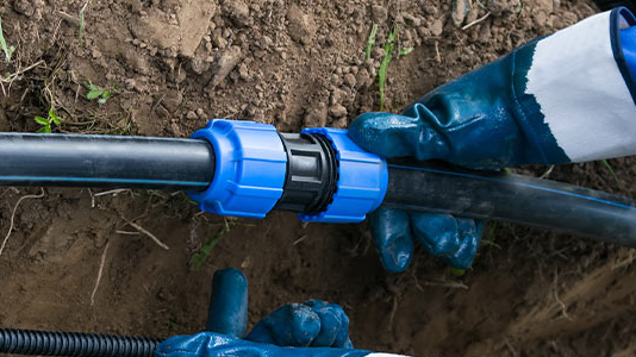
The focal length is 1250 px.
The blue coupling nut @ column 243, row 168 length? [metres] Roughly is fine. Number only.
=> 0.08
Length of the straight line joining the blue coupling nut @ column 243, row 168 and the exposed root @ column 12, row 219? [metres] Roughly is fine. Number only.
=> 0.24
Tell me the distance between the camera and the blue coupling nut @ column 243, row 168. [metres] Roughly is fine. Number only.
=> 1.09
